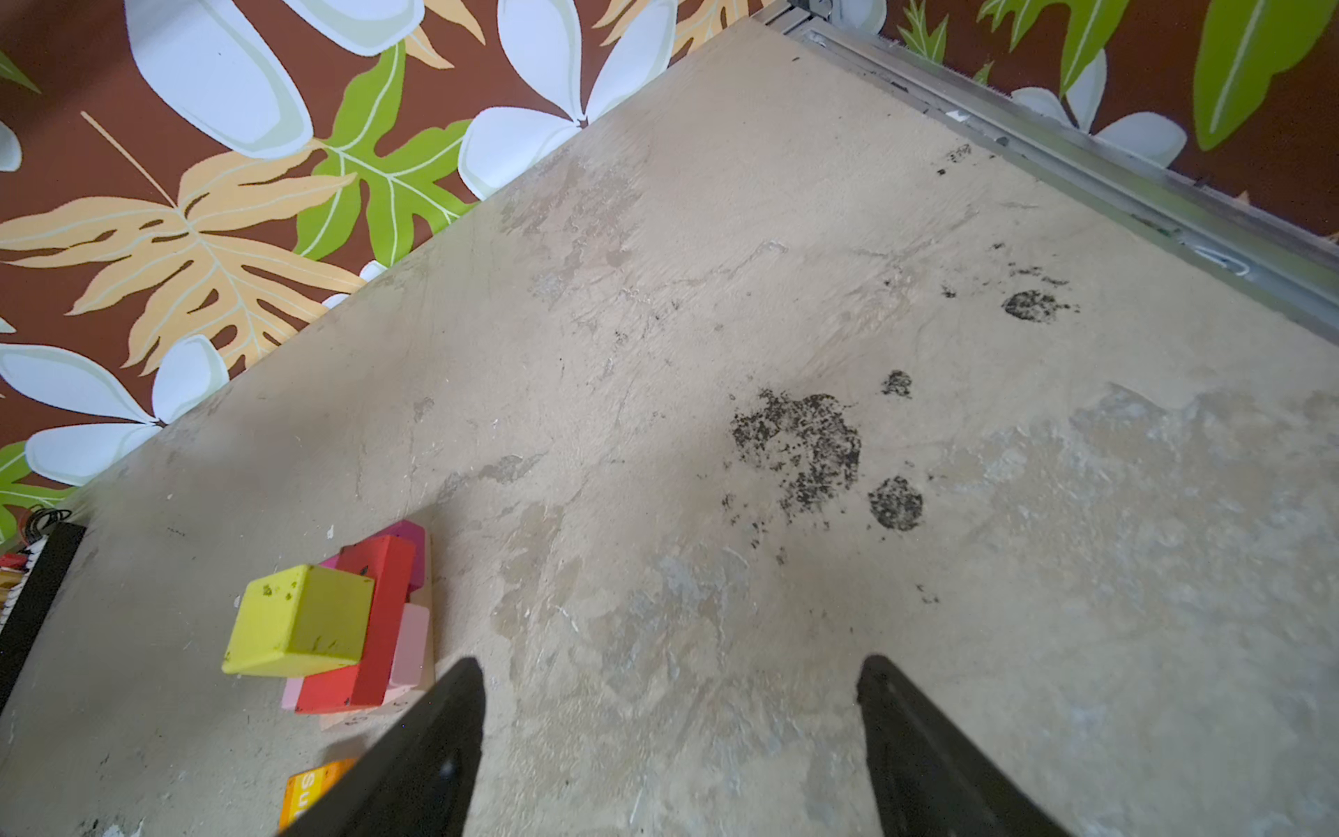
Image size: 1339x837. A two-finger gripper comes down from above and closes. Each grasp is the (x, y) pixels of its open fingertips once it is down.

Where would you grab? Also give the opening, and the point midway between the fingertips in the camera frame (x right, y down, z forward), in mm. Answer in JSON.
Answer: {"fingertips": [[309, 744], [370, 532]], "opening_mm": 72, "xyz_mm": [-129, 79, 186]}

